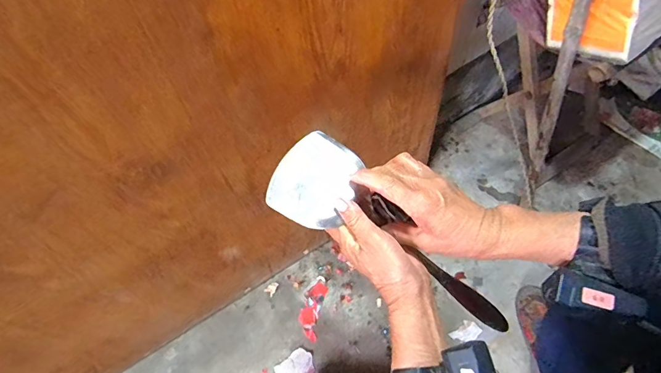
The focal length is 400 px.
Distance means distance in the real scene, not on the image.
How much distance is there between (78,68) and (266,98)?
0.691 feet

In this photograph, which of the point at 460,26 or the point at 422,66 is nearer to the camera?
the point at 422,66

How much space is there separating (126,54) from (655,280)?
1.596 ft

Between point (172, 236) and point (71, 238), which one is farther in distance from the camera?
point (172, 236)

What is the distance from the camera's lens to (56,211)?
0.45 metres

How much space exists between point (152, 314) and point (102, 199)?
1.138ft

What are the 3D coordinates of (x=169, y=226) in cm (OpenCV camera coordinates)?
(-23.3, 5.8, 58.1)

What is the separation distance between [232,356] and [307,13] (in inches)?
27.49

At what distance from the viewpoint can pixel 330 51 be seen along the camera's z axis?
512 mm

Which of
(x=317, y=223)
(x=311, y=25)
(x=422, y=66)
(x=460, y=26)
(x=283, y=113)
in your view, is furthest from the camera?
(x=460, y=26)

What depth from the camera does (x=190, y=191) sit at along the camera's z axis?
1.802 ft

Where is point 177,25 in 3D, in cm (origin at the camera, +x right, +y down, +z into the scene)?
(-14.3, -15.1, 37.7)

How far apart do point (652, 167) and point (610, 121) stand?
0.15m

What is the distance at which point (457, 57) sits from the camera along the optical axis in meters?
0.88

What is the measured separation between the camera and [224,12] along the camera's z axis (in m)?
0.39

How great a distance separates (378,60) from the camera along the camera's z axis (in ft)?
1.93

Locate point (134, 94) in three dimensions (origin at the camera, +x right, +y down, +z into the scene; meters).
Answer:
(-0.195, -0.092, 0.401)

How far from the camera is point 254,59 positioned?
454 mm

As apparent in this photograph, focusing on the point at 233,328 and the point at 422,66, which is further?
the point at 233,328

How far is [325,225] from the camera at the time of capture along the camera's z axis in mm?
405

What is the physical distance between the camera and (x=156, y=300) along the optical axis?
71.8cm

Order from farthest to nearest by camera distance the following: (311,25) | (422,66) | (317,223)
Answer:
(422,66), (311,25), (317,223)

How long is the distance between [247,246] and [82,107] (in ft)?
1.43
